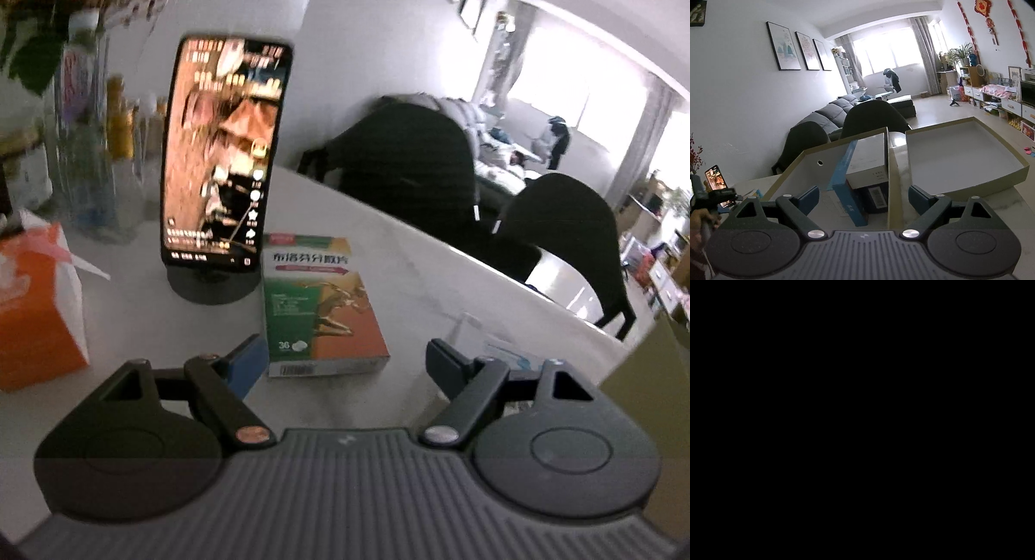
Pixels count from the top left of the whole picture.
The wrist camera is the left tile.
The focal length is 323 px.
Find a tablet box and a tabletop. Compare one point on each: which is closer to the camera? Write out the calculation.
Tablet box: at (321, 306), depth ≈ 24.2 cm
Tabletop: at (431, 258), depth ≈ 37.4 cm
Depths: 24.2 < 37.4
Closer to the camera: tablet box
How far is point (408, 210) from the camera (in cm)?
106.3
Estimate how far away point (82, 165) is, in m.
0.22
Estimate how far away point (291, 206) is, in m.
0.39
